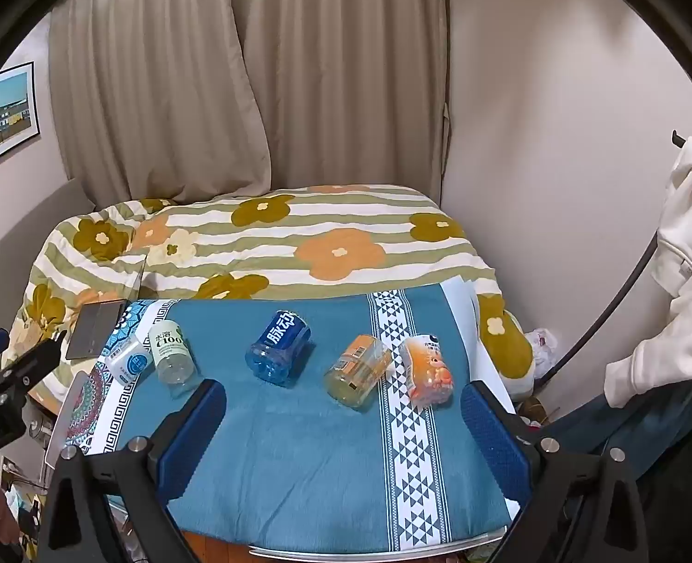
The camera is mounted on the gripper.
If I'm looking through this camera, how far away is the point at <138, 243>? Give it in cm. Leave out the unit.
106.0

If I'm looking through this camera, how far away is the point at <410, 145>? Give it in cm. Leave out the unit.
138.4

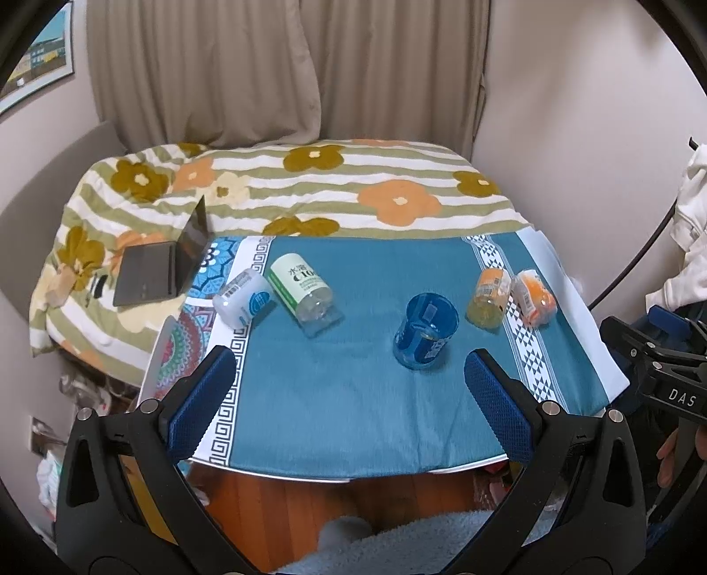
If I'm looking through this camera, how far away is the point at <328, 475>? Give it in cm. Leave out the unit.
24.2

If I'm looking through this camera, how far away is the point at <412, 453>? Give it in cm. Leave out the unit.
26.1

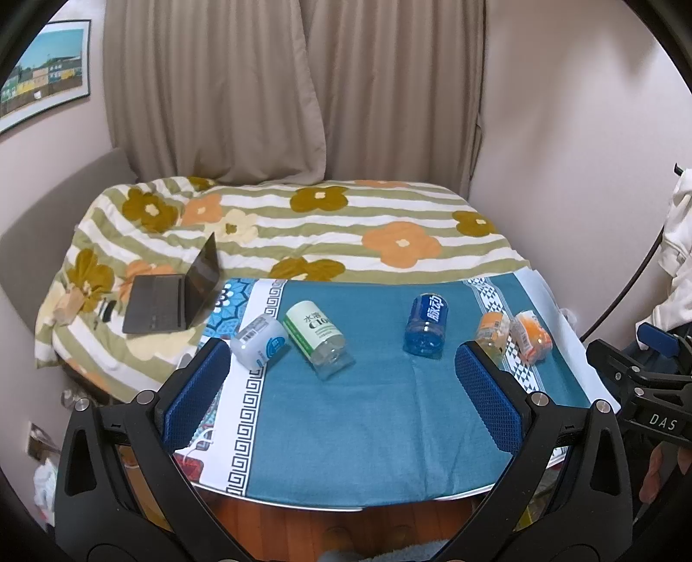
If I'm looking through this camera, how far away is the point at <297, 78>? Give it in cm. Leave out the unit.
101.0

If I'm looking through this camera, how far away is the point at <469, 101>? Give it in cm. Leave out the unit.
119.5

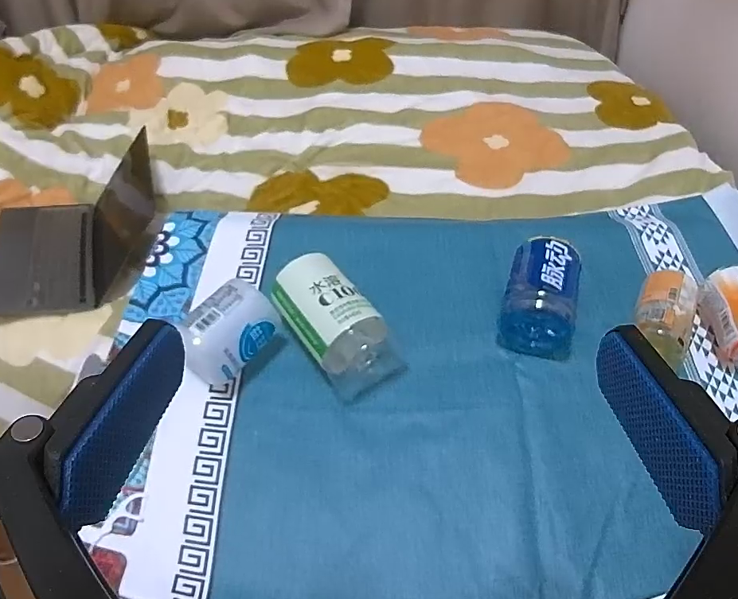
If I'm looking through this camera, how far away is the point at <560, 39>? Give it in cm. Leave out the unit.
122.3

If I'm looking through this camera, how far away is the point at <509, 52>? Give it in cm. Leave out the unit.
111.6

